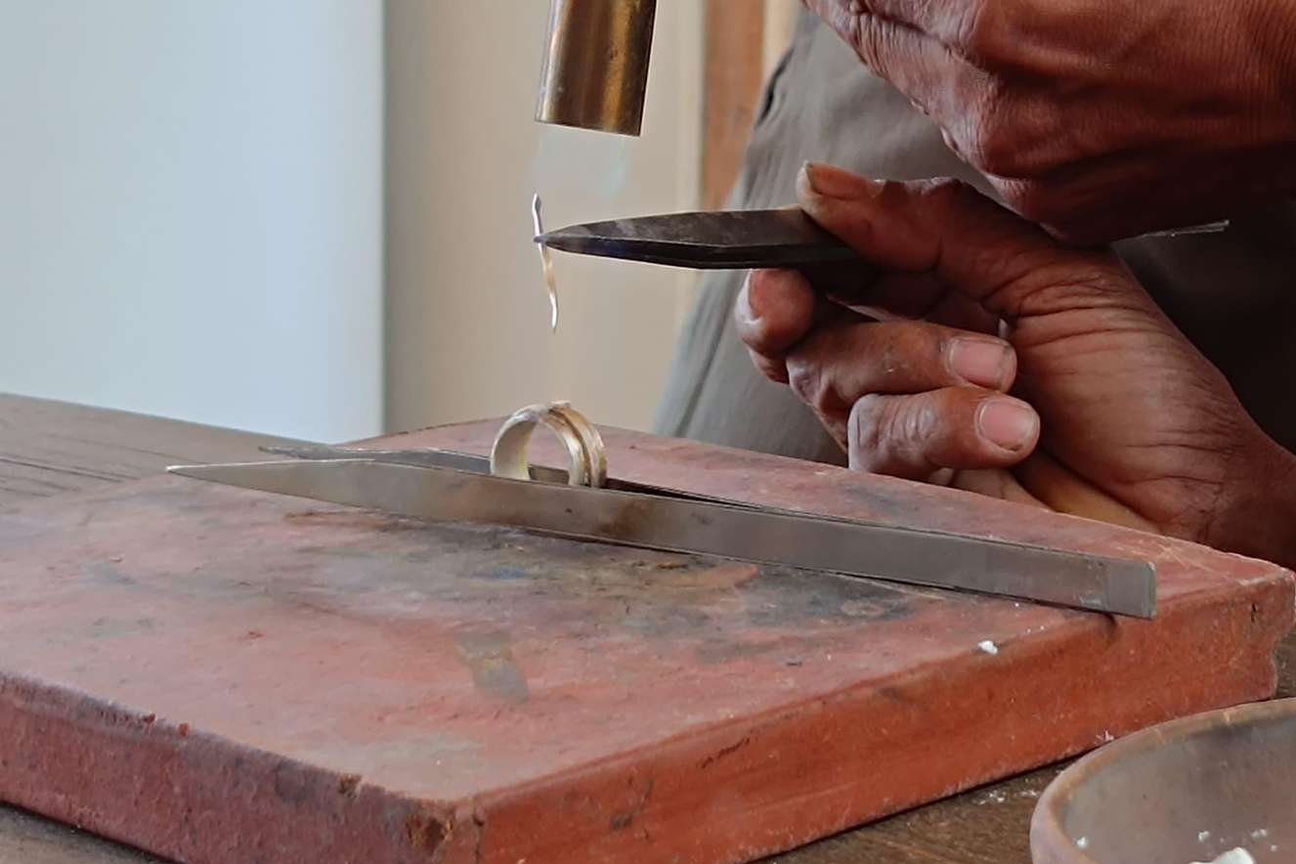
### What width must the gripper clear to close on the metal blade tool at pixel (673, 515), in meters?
0.010 m.

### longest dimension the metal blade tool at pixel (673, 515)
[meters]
0.179 m.

